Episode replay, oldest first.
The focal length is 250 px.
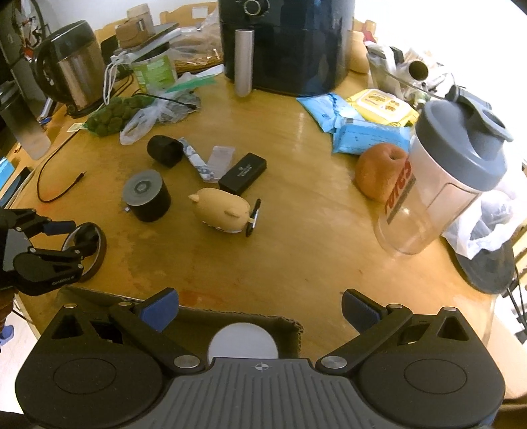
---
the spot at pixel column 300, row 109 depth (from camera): 17 inches.
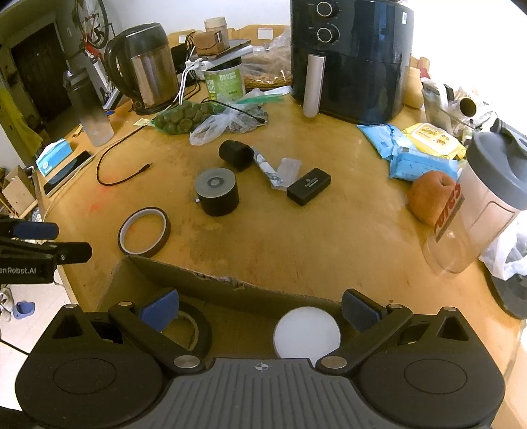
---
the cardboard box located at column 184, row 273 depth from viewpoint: 9 inches.
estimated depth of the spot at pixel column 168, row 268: 9 inches.
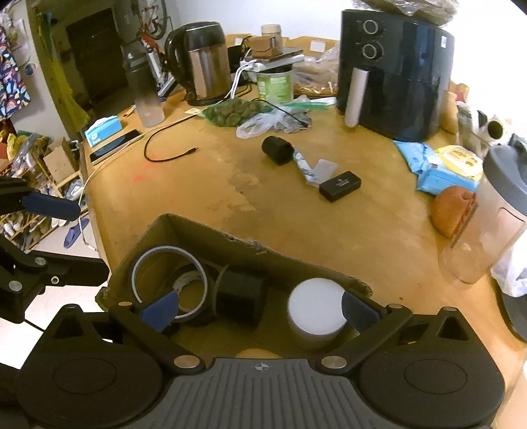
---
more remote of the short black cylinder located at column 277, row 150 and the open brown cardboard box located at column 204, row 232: The short black cylinder.
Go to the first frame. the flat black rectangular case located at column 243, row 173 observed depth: 13 inches.
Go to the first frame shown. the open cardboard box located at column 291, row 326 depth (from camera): 7 inches.
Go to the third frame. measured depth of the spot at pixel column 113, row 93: 135 inches.
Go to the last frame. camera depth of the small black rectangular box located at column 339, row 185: 15 inches.
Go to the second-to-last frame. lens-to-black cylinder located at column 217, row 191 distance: 13 inches.
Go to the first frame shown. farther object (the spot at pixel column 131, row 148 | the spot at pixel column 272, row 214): The spot at pixel column 131, row 148.
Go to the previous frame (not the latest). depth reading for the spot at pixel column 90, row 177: 18 inches.
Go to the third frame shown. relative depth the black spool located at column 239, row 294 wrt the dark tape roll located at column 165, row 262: -3 inches.
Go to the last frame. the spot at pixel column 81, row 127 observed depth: 82 inches.
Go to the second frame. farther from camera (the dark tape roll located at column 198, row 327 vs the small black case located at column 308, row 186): The small black case.
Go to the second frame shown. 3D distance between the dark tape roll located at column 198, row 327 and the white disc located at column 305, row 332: 4 inches.
